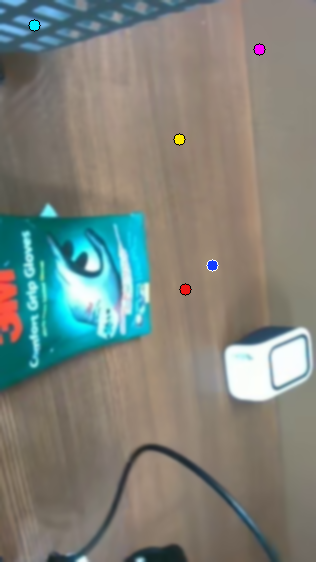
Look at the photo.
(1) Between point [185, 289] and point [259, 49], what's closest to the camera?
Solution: point [185, 289]
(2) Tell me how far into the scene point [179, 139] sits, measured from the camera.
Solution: about 62.1 cm
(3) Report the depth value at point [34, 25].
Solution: about 34.8 cm
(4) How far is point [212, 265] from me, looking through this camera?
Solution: about 68.1 cm
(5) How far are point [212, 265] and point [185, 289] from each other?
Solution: about 7.2 cm
